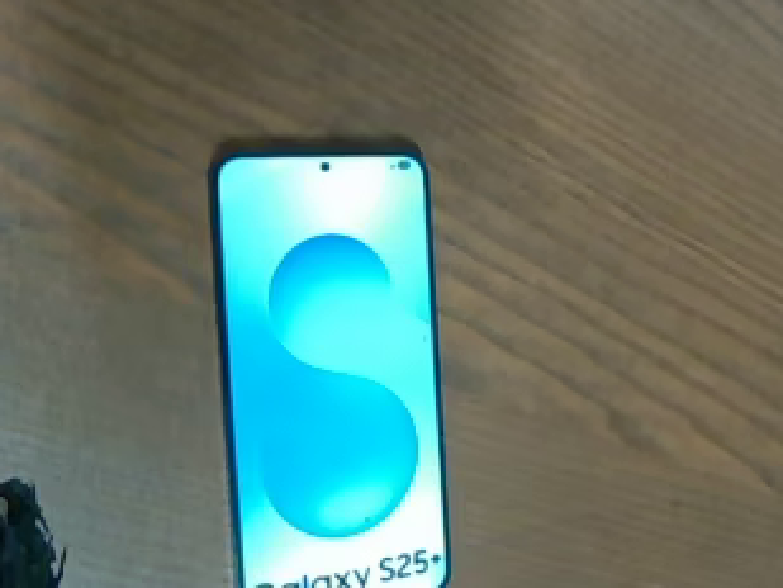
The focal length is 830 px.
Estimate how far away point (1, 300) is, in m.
0.240
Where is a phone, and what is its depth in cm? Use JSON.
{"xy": [320, 209], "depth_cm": 27.3}
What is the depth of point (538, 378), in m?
0.320
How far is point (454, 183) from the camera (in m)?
0.305
